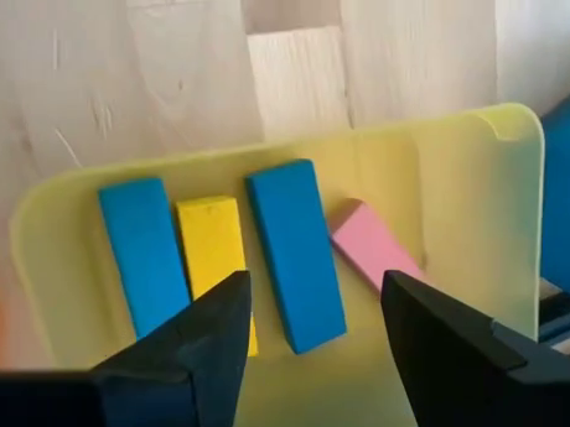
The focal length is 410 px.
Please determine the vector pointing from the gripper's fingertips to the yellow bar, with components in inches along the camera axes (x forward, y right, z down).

(2.5, -1.6, -0.3)

